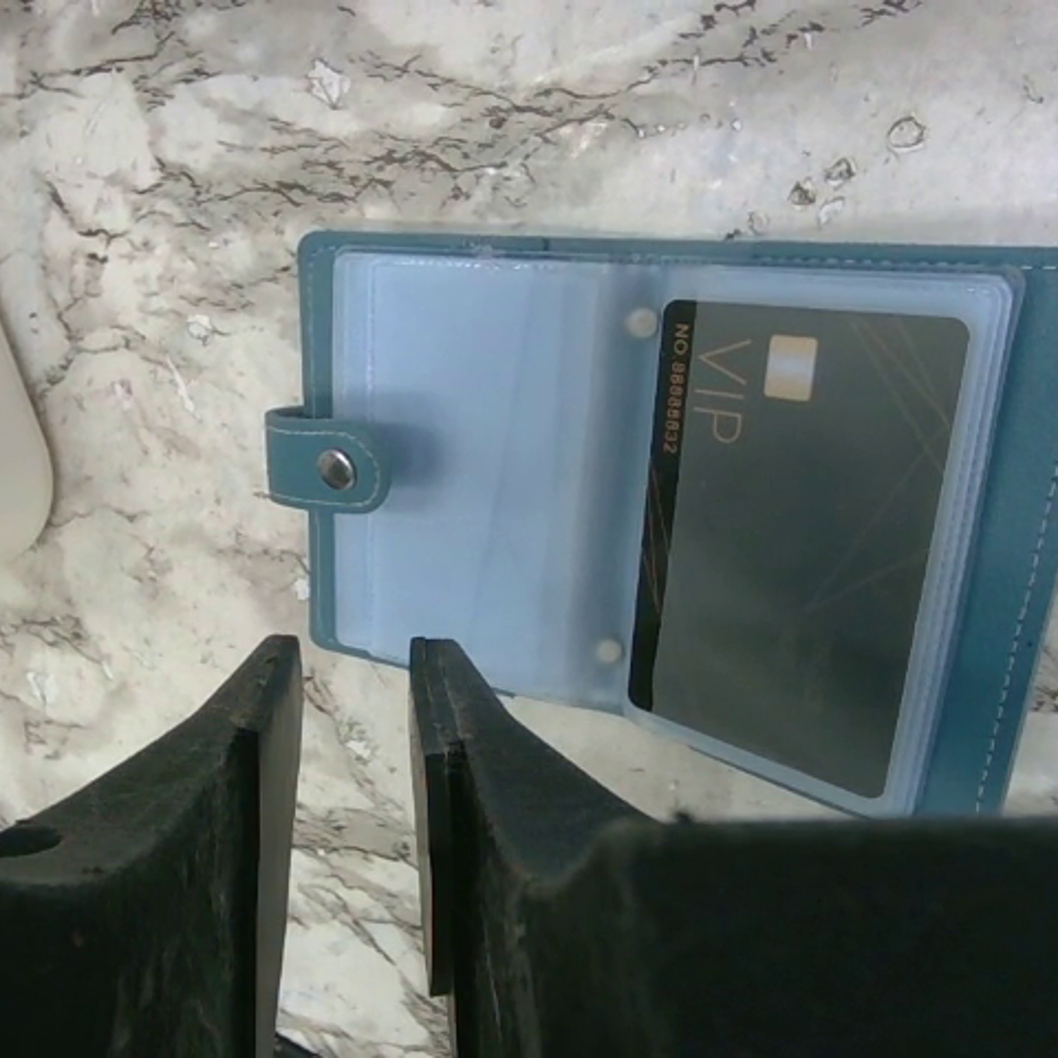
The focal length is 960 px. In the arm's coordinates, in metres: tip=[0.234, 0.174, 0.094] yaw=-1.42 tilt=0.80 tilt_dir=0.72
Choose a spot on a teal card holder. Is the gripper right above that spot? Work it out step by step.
Teal card holder: at (695, 510)
Going straight down, the gripper lands at: (523, 554)
Offset right in the picture ~ 0.038 m
Offset up in the picture ~ 0.015 m
Picture right, in the arm's axes = (cos(yaw), sin(yaw)) = (cos(-1.42), sin(-1.42)) = (0.150, -0.989)
Picture up, in the arm's axes = (-sin(yaw), cos(yaw)) = (0.989, 0.150)
Move = offset right * picture right + offset up * picture up = 0.038 * (0.150, -0.989) + 0.015 * (0.989, 0.150) = (0.021, -0.035) m
Target = tip + move = (0.234, 0.174) + (0.021, -0.035) = (0.255, 0.139) m
Distance to move = sqrt(0.021**2 + (-0.035)**2) = 0.041 m
Lined up (within 0.02 m)? 0.041 >= 0.02, so no
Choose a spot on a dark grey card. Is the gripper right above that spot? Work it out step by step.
Dark grey card: at (805, 541)
Going straight down, the gripper lands at: (523, 554)
Offset right in the picture ~ 0.058 m
Offset up in the picture ~ 0.011 m
Picture right, in the arm's axes = (cos(yaw), sin(yaw)) = (cos(-1.42), sin(-1.42)) = (0.150, -0.989)
Picture up, in the arm's axes = (-sin(yaw), cos(yaw)) = (0.989, 0.150)
Move = offset right * picture right + offset up * picture up = 0.058 * (0.150, -0.989) + 0.011 * (0.989, 0.150) = (0.020, -0.056) m
Target = tip + move = (0.234, 0.174) + (0.020, -0.056) = (0.254, 0.118) m
Distance to move = sqrt(0.020**2 + (-0.056)**2) = 0.059 m
Lined up (within 0.02 m)? 0.059 >= 0.02, so no
